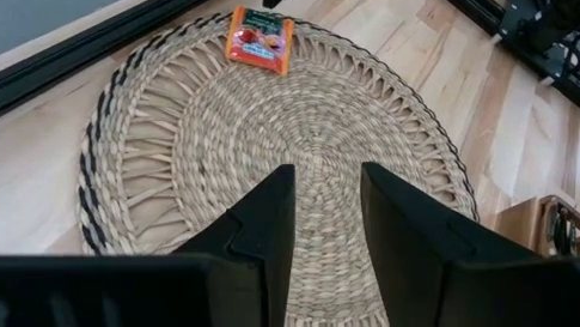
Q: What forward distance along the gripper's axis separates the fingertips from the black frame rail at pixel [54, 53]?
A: Approx. 201 mm.
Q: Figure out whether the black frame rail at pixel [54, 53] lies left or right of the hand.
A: Going by the photo, left.
